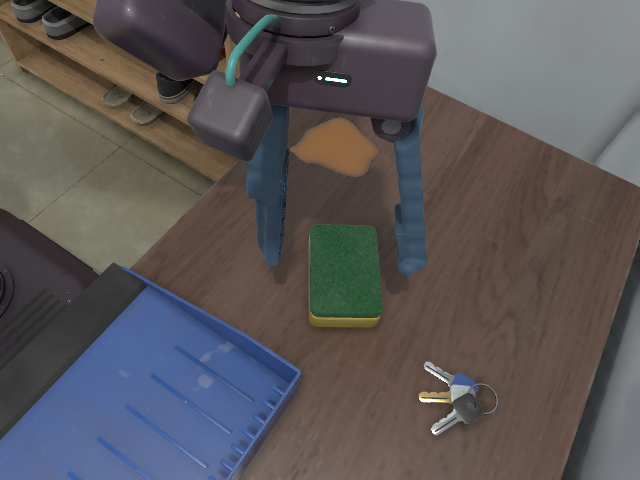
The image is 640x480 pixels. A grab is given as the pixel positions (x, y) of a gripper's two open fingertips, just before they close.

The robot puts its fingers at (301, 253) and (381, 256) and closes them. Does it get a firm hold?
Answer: Yes

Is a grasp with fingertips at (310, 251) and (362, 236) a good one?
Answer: No

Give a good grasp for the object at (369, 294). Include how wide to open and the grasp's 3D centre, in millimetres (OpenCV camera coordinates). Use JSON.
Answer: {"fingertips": [[297, 277], [386, 280]], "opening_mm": 87, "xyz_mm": [21, 37, 469]}

